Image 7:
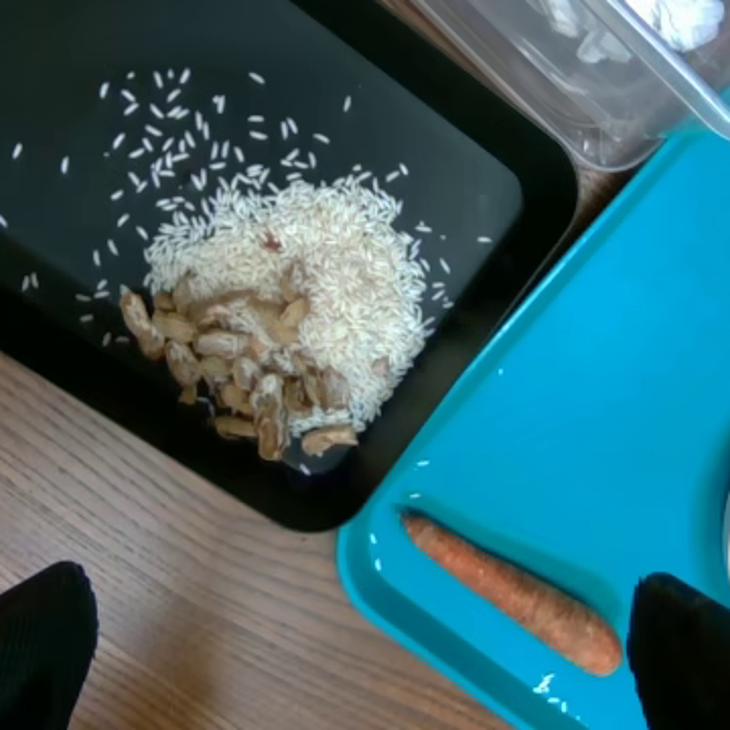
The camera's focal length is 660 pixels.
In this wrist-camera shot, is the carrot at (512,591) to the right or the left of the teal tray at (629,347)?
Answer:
Left
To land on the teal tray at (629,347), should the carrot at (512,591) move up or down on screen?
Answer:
Up
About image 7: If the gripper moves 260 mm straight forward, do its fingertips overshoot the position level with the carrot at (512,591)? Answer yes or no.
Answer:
Yes
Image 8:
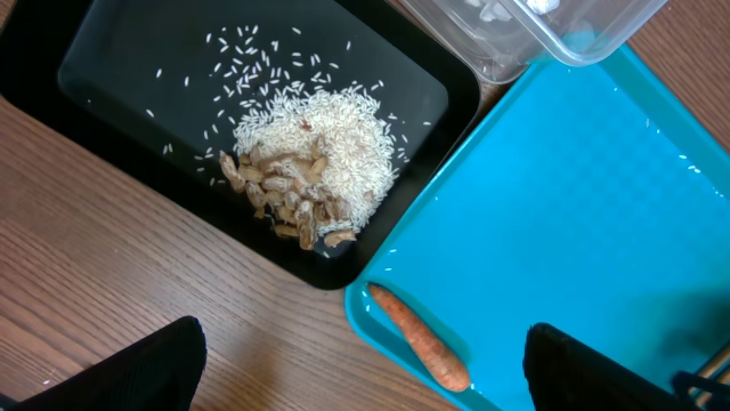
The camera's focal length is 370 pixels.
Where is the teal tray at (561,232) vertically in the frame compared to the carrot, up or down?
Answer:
Up
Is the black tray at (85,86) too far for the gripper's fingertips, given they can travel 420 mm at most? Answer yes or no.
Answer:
No
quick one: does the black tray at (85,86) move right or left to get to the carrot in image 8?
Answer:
Right
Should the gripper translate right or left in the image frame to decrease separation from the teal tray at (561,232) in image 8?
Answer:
Right
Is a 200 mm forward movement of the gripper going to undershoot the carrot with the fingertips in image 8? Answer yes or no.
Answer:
No
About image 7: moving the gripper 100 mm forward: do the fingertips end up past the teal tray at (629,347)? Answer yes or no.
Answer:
No
